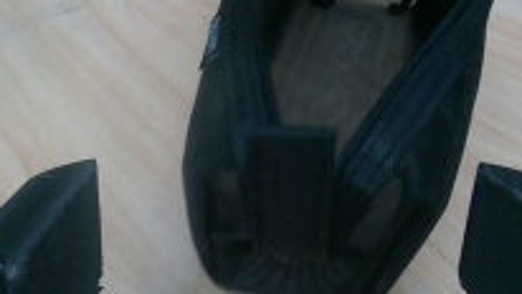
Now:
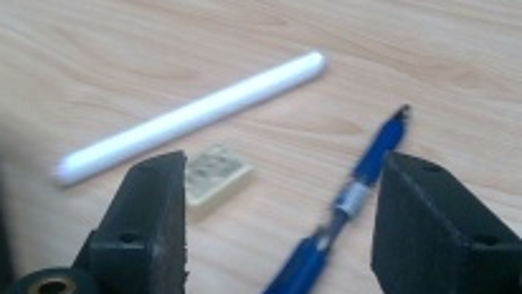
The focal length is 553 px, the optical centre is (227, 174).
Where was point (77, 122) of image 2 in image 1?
out of view
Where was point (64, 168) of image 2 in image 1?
out of view
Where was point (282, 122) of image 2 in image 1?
out of view
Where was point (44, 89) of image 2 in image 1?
out of view
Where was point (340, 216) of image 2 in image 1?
out of view
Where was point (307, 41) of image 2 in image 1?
out of view
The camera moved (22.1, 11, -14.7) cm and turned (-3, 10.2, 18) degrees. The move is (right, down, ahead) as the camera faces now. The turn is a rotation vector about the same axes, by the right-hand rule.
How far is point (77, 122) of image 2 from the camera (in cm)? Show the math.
Same point in image 1: out of view, so can't triangulate
Depth ≈ 27.5 cm
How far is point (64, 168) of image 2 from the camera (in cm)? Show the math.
Same point in image 1: out of view, so can't triangulate
Depth ≈ 24.3 cm
